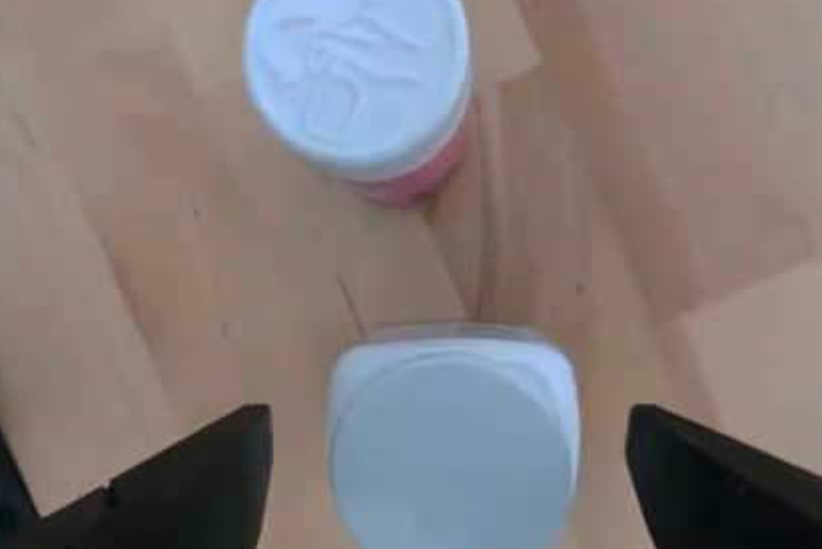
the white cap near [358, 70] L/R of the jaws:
left
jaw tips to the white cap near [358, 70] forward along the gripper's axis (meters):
0.018
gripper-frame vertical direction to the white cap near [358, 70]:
up
